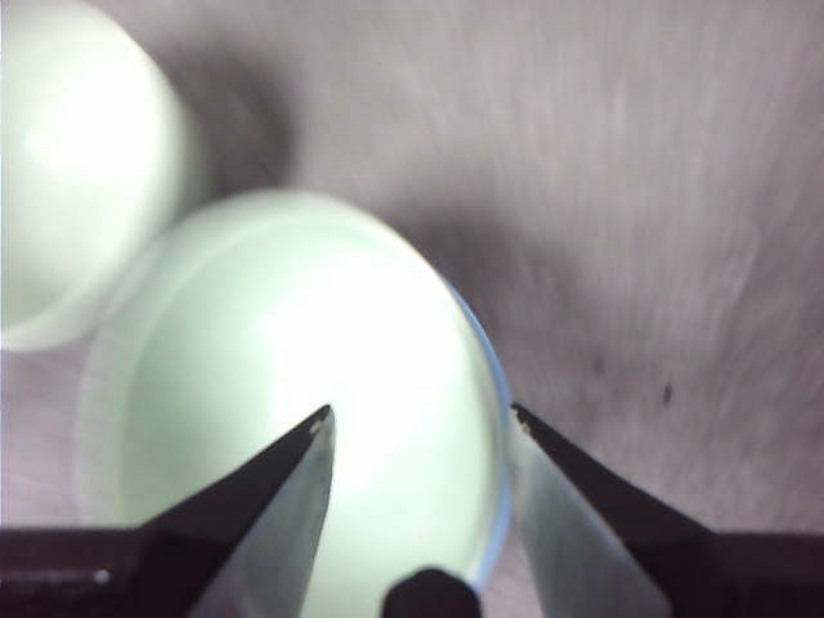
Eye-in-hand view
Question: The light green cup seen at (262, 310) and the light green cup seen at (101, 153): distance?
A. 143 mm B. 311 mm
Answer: A

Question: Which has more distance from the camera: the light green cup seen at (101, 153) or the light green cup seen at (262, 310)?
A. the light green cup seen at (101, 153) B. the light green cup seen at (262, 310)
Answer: A

